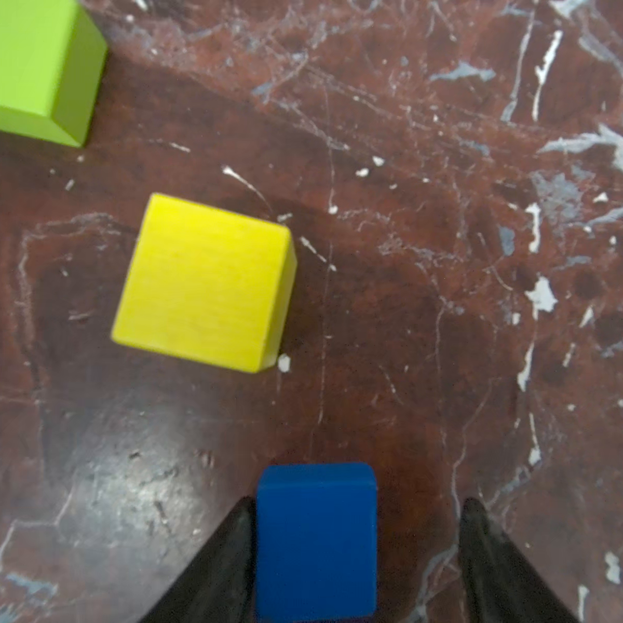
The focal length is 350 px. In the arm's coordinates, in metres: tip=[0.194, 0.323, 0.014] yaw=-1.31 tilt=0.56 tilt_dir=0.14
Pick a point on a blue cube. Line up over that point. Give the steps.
Blue cube: at (300, 554)
Going straight down, the gripper lands at: (349, 501)
Offset right in the image: about -0.012 m
Offset up in the image: about -0.003 m
Image right, in the arm's axes = (cos(yaw), sin(yaw)) = (cos(-1.31), sin(-1.31)) = (0.258, -0.966)
Image up, in the arm's axes = (-sin(yaw), cos(yaw)) = (0.966, 0.258)
Move = offset right * image right + offset up * image up = -0.012 * (0.258, -0.966) + (-0.003) * (0.966, 0.258) = (-0.006, 0.011) m
New position = tip + move = (0.194, 0.323) + (-0.006, 0.011) = (0.188, 0.334) m
Length of the move = sqrt((-0.006)^2 + 0.011^2) = 0.013 m
Already lined up (within 0.02 m)? 0.013 < 0.02, so yes
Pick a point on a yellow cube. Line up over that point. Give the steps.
Yellow cube: at (203, 308)
Going straight down, the gripper lands at: (349, 501)
Offset right in the image: about -0.032 m
Offset up in the image: about 0.050 m
Image right, in the arm's axes = (cos(yaw), sin(yaw)) = (cos(-1.31), sin(-1.31)) = (0.258, -0.966)
Image up, in the arm's axes = (-sin(yaw), cos(yaw)) = (0.966, 0.258)
Move = offset right * image right + offset up * image up = -0.032 * (0.258, -0.966) + 0.050 * (0.966, 0.258) = (0.040, 0.044) m
New position = tip + move = (0.194, 0.323) + (0.040, 0.044) = (0.234, 0.367) m
Length of the move = sqrt(0.040^2 + 0.044^2) = 0.059 m
Already lined up (within 0.02 m)? 0.059 >= 0.02, so no
